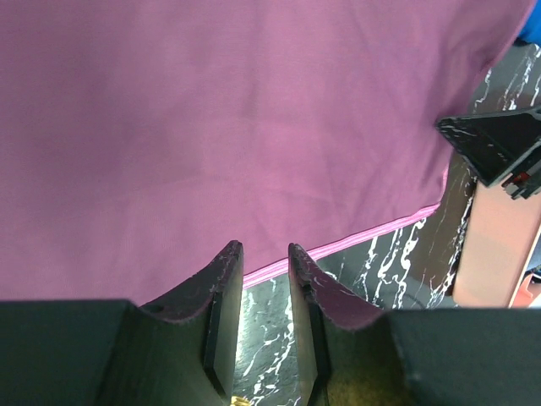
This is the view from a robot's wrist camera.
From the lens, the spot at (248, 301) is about 268 mm away.
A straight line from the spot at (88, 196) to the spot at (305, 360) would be 138 mm long.
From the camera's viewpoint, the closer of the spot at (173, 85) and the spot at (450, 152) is the spot at (173, 85).
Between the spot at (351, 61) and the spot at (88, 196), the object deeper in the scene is the spot at (351, 61).
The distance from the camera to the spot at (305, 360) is 84 mm.
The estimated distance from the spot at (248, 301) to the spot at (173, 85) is 174 mm.
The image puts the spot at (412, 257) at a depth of 408 mm.
